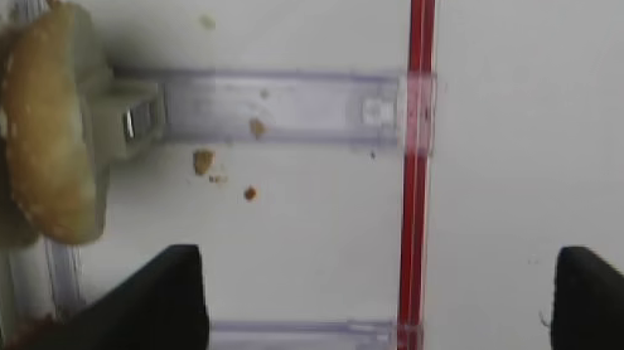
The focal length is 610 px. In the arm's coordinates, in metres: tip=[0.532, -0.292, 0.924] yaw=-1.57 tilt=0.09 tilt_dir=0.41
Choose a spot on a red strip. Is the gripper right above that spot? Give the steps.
Red strip: pixel (417, 205)
Going straight down, the gripper lands at: (390, 95)
Error right in the picture ≈ 0.013 m
Error up in the picture ≈ -0.053 m
Picture right, in the arm's axes = (cos(yaw), sin(yaw)) = (cos(-1.57), sin(-1.57)) = (0.001, -1.000)
Picture up, in the arm's axes = (-sin(yaw), cos(yaw)) = (1.000, 0.001)
Move = error right × picture right + error up × picture up = 0.013 × (0.001, -1.000) + (-0.053) × (1.000, 0.001) = (-0.053, -0.013) m
Target = tip + move = (0.532, -0.292) + (-0.053, -0.013) = (0.479, -0.305) m
Length of the move = √((-0.053)² + (-0.013)²) = 0.055 m
Lined up (within 0.02 m)? 0.055 ≥ 0.02, so no
